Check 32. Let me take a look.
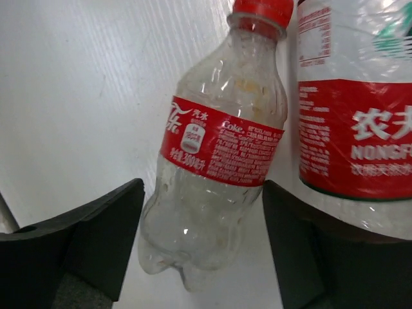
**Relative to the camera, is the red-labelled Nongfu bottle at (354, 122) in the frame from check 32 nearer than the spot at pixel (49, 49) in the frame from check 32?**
yes

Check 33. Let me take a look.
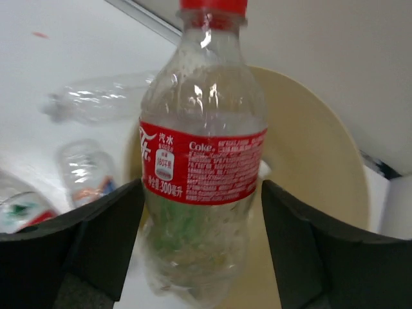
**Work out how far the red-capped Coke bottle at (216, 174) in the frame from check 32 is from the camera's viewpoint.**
11.5 cm

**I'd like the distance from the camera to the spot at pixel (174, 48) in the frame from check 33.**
54.2 cm

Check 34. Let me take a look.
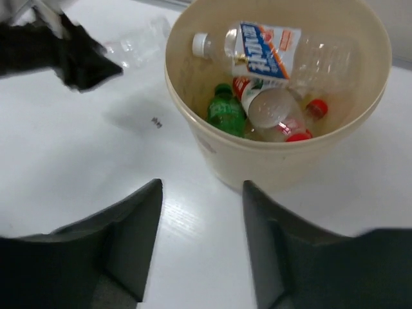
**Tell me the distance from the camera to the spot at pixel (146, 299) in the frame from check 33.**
37.5 cm

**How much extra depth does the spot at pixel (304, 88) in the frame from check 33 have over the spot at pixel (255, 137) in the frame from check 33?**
15.0 cm

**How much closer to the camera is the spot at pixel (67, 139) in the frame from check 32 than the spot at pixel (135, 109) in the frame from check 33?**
29.0 cm

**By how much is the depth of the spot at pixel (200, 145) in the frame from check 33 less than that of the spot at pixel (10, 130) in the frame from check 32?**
6.7 cm

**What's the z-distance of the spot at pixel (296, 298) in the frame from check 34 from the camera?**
6.3 cm

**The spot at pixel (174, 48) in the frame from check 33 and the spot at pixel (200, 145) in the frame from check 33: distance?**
48.8 cm

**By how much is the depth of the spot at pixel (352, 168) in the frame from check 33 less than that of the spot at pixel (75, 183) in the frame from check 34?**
21.8 cm

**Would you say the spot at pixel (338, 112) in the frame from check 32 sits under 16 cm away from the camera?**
yes

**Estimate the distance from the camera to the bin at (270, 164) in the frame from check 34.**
26.2 cm

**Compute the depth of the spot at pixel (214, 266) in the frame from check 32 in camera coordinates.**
13.4 cm

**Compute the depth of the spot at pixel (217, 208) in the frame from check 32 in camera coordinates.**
12.1 cm

